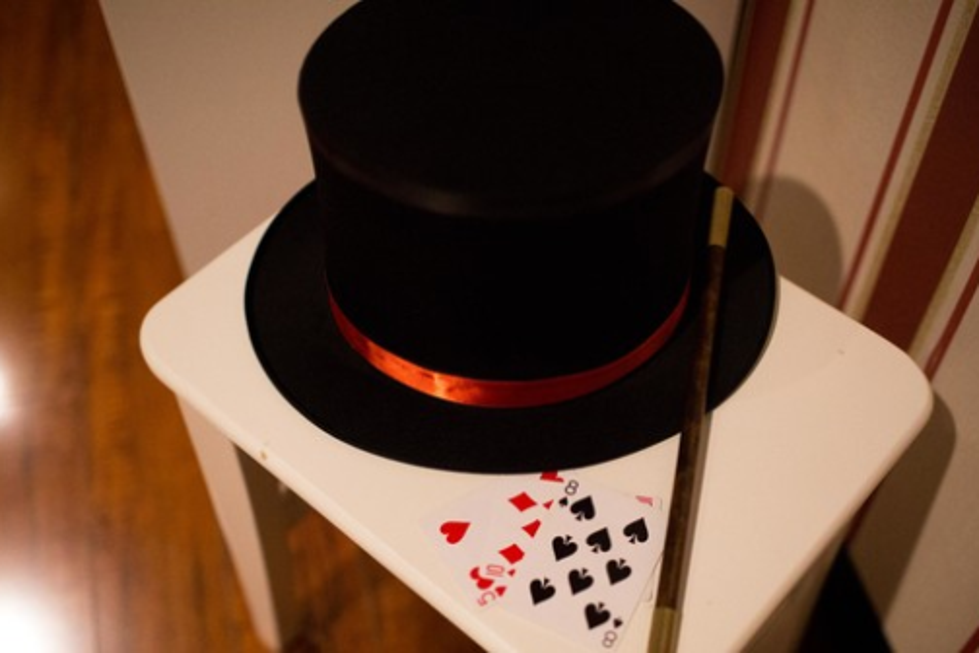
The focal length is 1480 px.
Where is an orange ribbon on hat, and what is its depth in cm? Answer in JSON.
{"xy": [506, 387], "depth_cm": 79.8}
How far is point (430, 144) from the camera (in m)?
0.739
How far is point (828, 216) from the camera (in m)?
1.122
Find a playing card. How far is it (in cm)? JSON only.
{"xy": [494, 531], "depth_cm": 78.0}
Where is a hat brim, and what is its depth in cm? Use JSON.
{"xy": [471, 428], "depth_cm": 80.7}
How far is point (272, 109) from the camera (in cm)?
111.8
